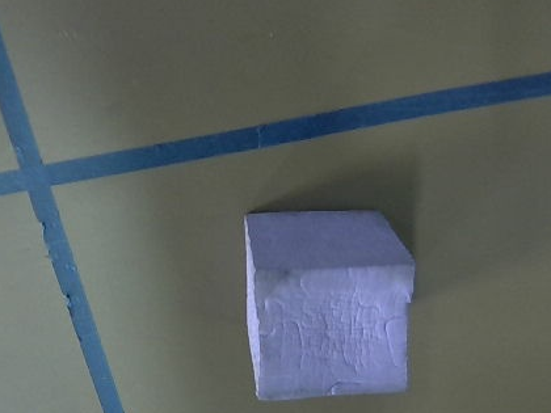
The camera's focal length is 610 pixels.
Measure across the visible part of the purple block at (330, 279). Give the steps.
True size ≈ 7.9 cm
Edges: (329, 212), (333, 395)
Apparent size = √((333 - 329)² + (395 - 212)²) = 183 px
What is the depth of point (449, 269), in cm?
29.1
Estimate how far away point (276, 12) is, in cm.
24.1
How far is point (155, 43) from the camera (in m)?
0.24
